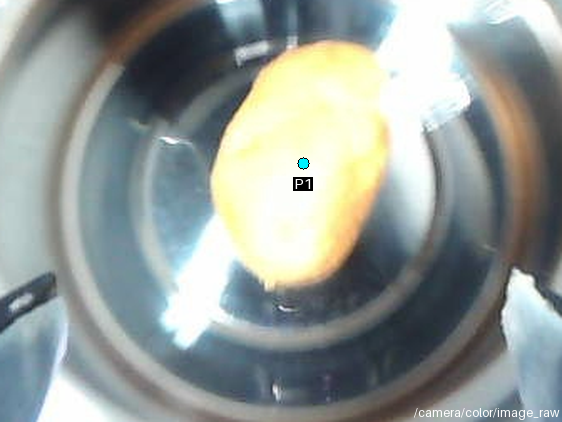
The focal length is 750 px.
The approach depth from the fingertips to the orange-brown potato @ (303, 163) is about 5 in.
